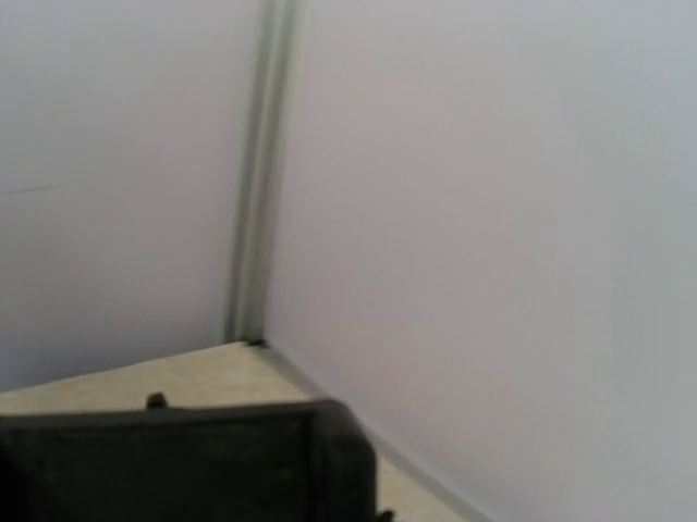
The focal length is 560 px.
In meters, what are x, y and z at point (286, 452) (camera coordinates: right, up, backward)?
(-0.010, -0.033, -0.094)

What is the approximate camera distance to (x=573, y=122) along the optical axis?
35.8 centimetres

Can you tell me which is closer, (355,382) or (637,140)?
(637,140)

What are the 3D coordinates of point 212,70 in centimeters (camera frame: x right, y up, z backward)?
(-13.4, 19.6, -54.5)

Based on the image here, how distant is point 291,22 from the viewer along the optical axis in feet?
1.845

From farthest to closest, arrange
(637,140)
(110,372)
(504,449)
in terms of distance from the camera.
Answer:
(110,372) → (504,449) → (637,140)

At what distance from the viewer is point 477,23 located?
1.330ft

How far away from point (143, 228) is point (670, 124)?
479 mm

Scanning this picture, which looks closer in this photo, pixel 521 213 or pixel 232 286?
pixel 521 213

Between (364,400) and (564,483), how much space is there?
21.5cm

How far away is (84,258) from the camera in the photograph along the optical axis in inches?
20.53

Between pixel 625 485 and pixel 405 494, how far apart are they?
17.2 centimetres

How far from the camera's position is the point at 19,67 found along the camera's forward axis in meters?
0.422

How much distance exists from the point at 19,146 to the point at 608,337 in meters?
0.499

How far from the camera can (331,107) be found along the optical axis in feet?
1.763

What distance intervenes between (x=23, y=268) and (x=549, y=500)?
502 millimetres

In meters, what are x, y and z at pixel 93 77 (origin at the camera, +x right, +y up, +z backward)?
(-0.229, 0.168, -0.469)

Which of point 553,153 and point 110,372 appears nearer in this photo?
point 553,153

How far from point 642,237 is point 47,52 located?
0.490 m

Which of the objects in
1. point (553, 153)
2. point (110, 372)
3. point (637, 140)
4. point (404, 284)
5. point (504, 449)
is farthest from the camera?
point (110, 372)

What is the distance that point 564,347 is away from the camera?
0.377m

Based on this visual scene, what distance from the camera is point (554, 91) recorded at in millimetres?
365

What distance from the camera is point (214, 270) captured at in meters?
0.630
